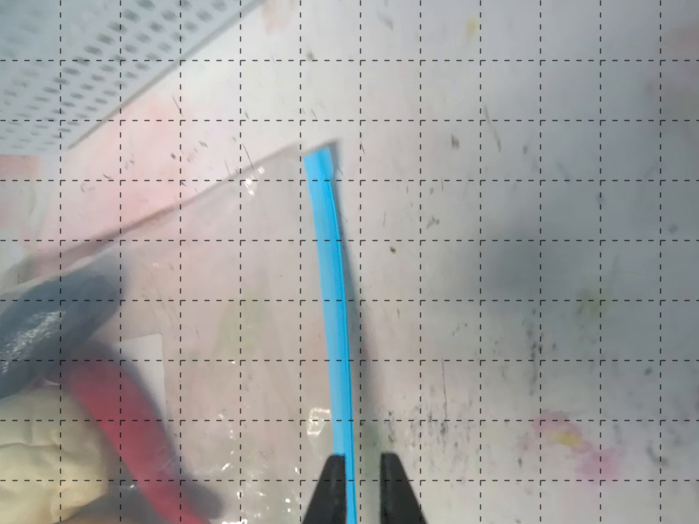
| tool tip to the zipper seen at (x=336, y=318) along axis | 0.08 metres |
